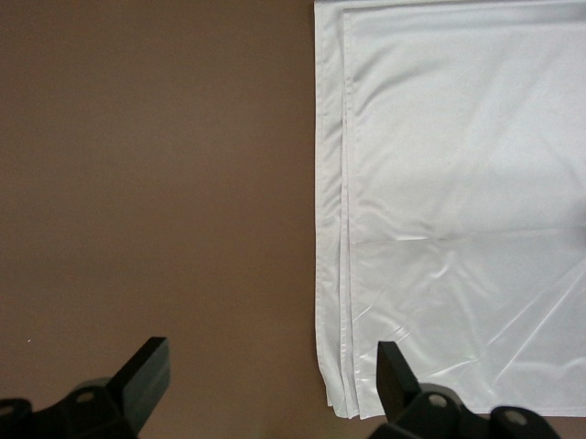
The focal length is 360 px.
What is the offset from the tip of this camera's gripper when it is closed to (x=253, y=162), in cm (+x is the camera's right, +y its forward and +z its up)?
(-5.8, 40.3, 16.0)

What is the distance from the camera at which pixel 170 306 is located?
0.618 m

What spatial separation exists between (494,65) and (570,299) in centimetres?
41.2

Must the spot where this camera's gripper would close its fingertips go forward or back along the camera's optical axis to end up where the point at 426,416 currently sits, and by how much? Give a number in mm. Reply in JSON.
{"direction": "back", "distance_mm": 67}

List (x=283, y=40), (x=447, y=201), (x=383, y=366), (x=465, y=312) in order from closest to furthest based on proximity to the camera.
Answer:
(x=383, y=366) < (x=283, y=40) < (x=447, y=201) < (x=465, y=312)

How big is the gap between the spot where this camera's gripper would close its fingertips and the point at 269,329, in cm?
47.7

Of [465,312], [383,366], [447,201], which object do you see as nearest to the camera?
[383,366]

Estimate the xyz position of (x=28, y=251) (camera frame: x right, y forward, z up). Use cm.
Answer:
(-45.9, 60.4, -4.9)

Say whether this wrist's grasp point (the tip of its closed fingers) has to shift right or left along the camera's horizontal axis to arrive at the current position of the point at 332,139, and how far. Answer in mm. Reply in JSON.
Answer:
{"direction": "right", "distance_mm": 68}

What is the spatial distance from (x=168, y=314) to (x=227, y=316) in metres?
0.104

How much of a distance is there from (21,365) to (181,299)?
0.333m

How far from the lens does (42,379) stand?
25.67 inches

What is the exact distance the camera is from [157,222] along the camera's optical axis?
59.0 centimetres

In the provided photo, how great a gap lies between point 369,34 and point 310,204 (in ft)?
0.884

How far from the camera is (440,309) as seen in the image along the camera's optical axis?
23.93 inches

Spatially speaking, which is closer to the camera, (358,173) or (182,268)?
(358,173)

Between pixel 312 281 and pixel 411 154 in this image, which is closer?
pixel 411 154

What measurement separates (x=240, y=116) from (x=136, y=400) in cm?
49.0

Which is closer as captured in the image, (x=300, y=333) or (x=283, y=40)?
(x=283, y=40)

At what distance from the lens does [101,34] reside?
534mm

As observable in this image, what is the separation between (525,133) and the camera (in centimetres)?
54.9

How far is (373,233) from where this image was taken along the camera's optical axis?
0.584 m

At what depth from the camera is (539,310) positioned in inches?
23.85

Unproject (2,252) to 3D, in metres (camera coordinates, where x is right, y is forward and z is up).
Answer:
(-0.505, 0.605, -0.051)

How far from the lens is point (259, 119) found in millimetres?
554

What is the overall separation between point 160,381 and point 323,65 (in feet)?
1.657

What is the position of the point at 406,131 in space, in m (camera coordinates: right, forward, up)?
(0.172, 0.551, 0.144)
